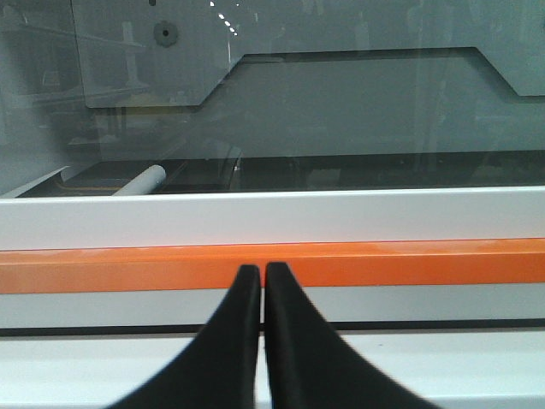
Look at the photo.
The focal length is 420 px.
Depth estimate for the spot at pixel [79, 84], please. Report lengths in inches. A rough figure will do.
37 inches.
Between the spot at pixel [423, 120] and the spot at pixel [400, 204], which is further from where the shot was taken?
The spot at pixel [423, 120].
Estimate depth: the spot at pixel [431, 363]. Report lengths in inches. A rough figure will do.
11 inches.
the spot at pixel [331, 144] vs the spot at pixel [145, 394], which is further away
The spot at pixel [331, 144].
